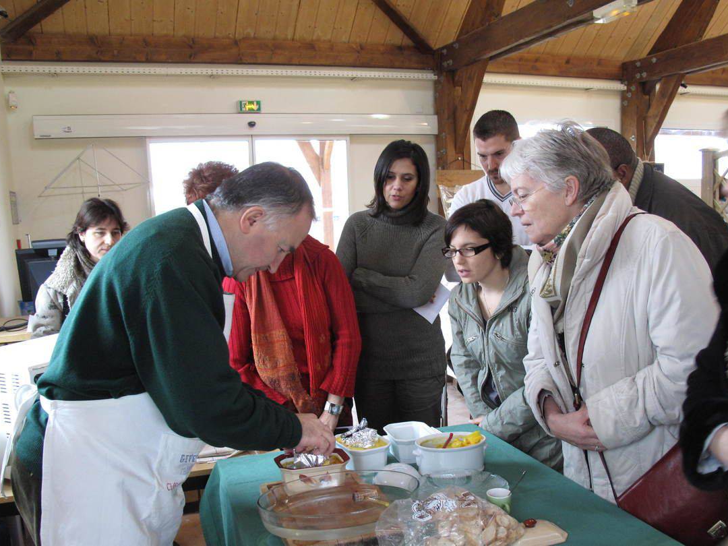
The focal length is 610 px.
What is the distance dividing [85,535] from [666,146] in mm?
8624

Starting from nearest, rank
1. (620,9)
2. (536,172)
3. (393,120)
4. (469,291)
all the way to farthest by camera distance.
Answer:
(536,172) → (469,291) → (620,9) → (393,120)

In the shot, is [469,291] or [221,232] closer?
[221,232]

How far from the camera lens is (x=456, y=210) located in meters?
2.13

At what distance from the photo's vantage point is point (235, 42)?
6.07 meters

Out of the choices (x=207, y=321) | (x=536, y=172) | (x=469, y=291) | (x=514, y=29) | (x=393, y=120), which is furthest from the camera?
(x=393, y=120)

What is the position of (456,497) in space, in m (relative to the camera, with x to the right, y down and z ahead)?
(0.18, 0.44, 1.19)

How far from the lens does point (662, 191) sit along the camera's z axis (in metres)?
2.08

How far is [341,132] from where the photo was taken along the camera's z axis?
6.40 meters

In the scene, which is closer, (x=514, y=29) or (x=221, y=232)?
(x=221, y=232)

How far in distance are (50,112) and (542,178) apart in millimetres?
5484

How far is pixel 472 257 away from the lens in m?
1.95

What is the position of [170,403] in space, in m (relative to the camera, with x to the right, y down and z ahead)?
(-0.39, 0.26, 1.25)

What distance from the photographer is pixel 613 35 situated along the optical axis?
7.28 meters

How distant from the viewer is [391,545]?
1.08 metres

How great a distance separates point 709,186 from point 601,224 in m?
3.33

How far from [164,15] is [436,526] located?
5898 millimetres

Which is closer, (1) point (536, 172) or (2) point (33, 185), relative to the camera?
(1) point (536, 172)

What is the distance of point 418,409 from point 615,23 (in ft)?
21.5

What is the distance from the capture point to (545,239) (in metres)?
1.56

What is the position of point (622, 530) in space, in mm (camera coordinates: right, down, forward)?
(491, 488, 1145)

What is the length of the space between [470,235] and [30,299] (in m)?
4.19

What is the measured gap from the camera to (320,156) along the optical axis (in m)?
6.62
